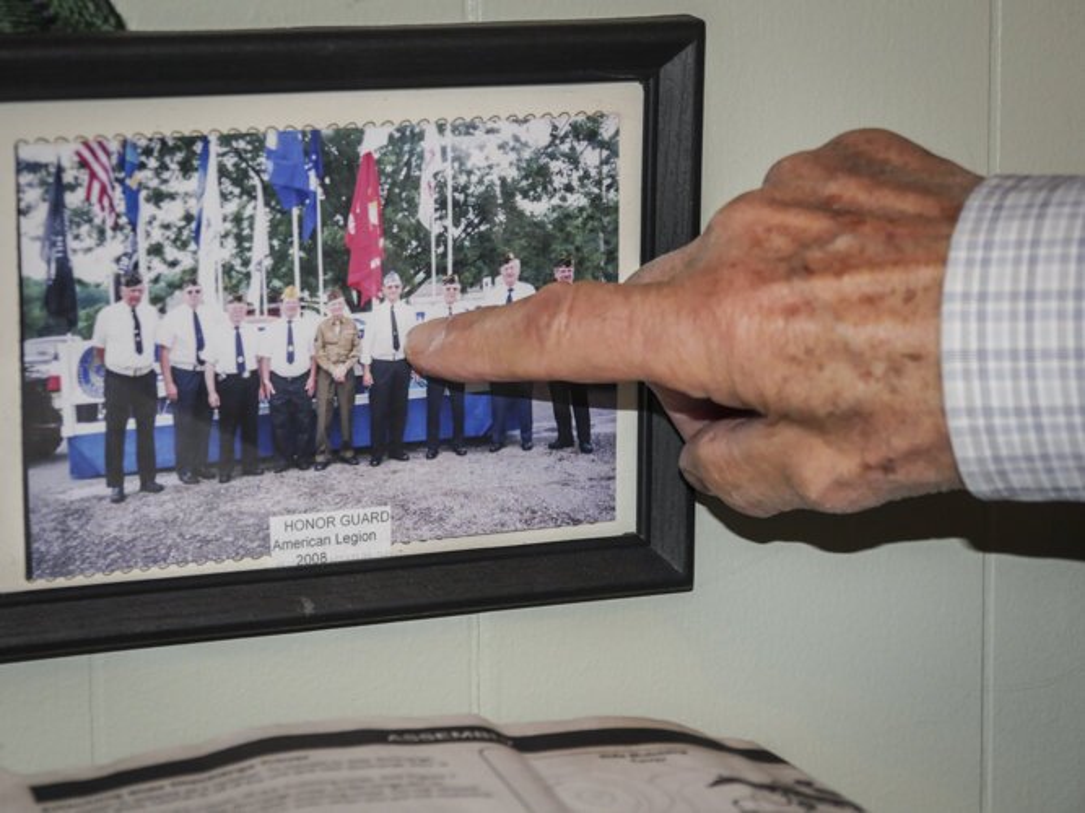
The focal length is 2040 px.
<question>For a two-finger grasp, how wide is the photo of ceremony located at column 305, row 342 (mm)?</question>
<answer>170 mm</answer>
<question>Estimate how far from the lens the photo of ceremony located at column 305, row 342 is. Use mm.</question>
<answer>579 mm</answer>
